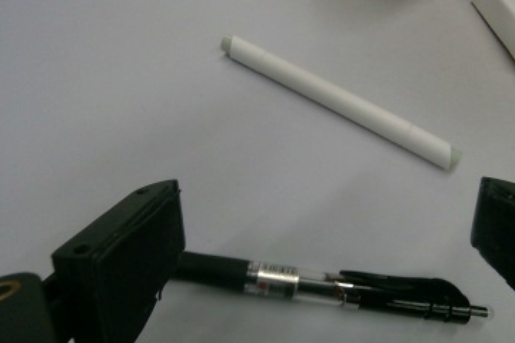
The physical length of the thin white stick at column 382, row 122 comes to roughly 143 mm.
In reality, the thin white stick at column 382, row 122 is 12 mm wide.
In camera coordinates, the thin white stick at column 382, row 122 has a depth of 160 mm.
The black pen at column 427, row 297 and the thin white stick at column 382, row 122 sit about 86 mm from each other.
